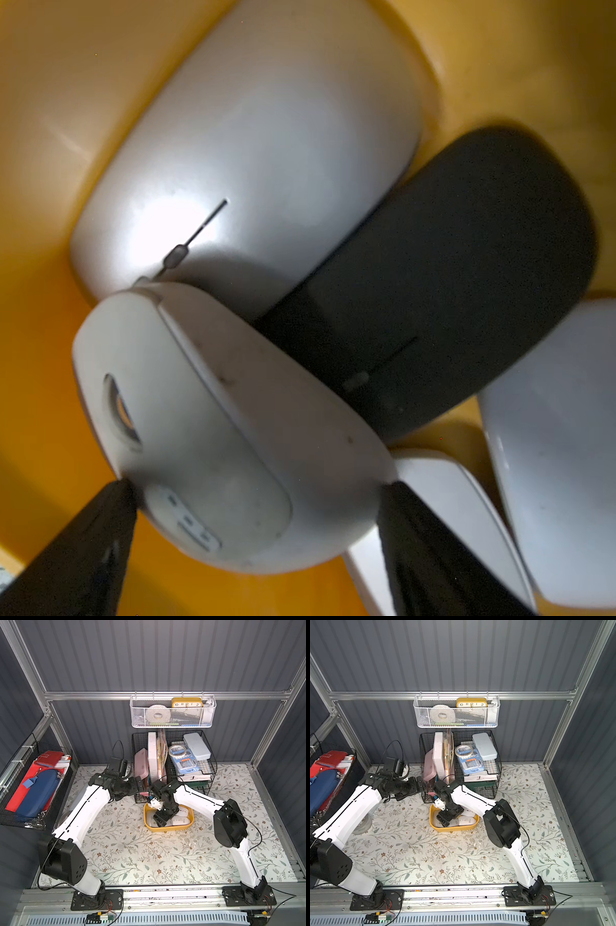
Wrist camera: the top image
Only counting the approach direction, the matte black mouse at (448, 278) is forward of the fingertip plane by 2.4 cm.
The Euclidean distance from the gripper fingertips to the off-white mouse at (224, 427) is 3.1 cm.
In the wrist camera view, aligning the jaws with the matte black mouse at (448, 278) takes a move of 4.9 cm right and 5.2 cm up.
